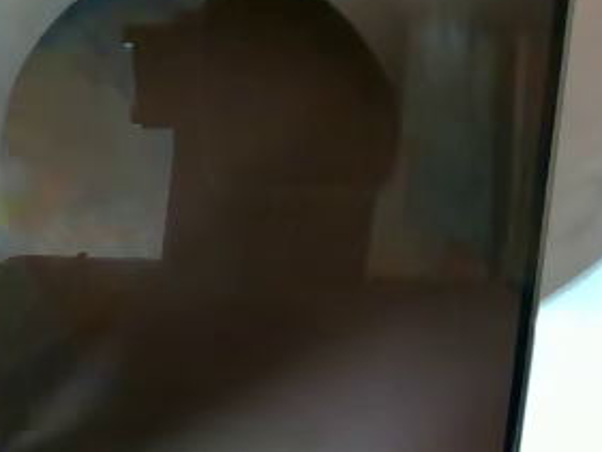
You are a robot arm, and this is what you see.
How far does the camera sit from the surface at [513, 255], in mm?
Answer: Approximately 85 millimetres.
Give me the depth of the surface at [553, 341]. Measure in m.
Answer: About 0.62 metres.
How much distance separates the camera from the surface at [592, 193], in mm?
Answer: 445 millimetres, roughly.
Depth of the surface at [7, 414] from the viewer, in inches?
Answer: 3 inches from the camera.
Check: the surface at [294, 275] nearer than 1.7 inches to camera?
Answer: No.
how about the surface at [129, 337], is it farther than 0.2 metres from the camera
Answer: No.
